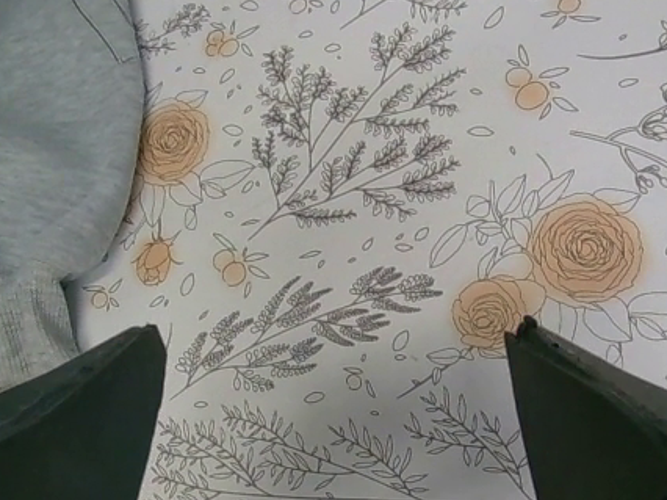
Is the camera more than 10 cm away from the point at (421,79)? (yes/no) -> Yes.
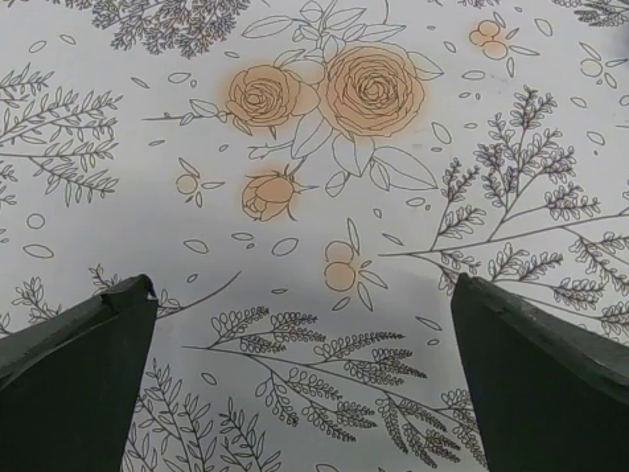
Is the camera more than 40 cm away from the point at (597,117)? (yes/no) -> No.
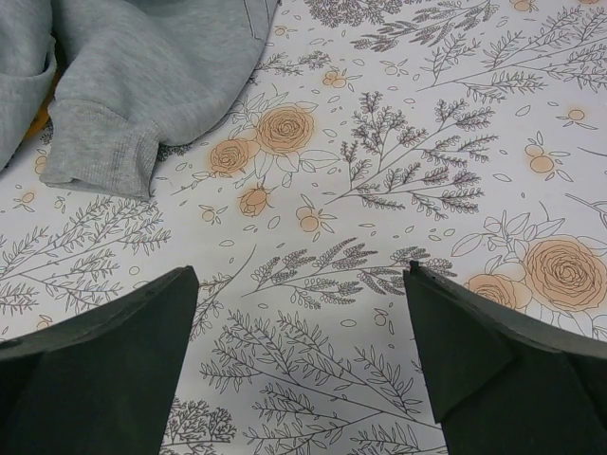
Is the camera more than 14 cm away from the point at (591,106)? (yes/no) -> Yes.
